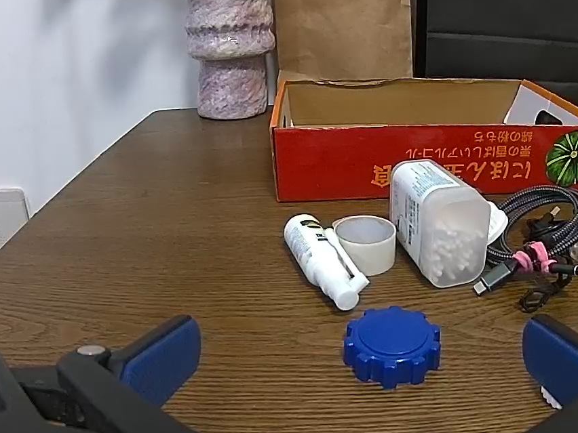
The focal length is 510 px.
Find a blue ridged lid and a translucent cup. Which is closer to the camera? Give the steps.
Blue ridged lid: pixel (391, 346), depth: about 25.8 cm
Translucent cup: pixel (364, 243), depth: about 37.5 cm
Depths: 25.8 < 37.5
Answer: blue ridged lid
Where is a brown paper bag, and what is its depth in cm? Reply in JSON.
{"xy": [342, 9], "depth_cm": 71.3}
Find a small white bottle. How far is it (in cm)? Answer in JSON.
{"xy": [323, 260], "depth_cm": 32.2}
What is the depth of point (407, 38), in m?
0.73
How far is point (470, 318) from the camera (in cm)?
30.5
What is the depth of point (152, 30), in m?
0.77
